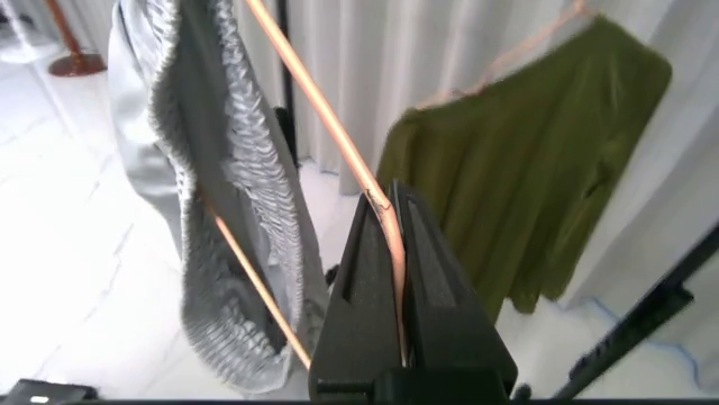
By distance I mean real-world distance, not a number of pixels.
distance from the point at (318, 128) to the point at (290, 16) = 0.5 m
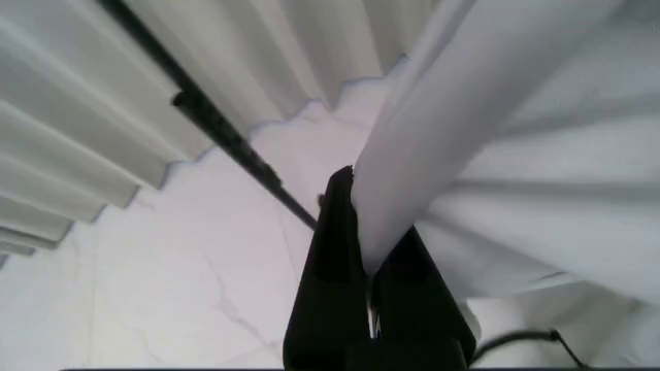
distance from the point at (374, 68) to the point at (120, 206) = 1.2 m
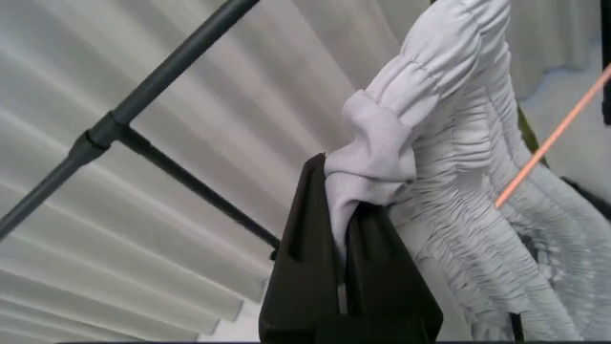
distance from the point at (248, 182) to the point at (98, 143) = 0.9 m
